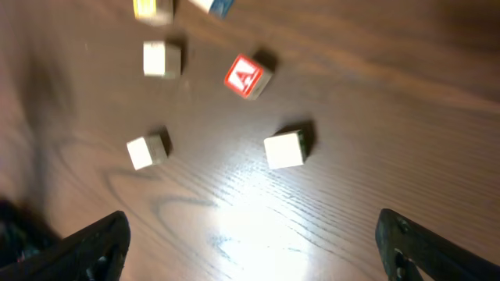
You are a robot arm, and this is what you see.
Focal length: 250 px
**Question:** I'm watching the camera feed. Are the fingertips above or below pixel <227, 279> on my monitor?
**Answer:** Above

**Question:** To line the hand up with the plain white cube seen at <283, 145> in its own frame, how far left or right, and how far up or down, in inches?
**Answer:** Right by 1.3 inches; down by 1.2 inches

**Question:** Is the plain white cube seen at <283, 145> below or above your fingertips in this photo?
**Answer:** Above

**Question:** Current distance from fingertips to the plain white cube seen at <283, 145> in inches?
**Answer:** About 5.7 inches

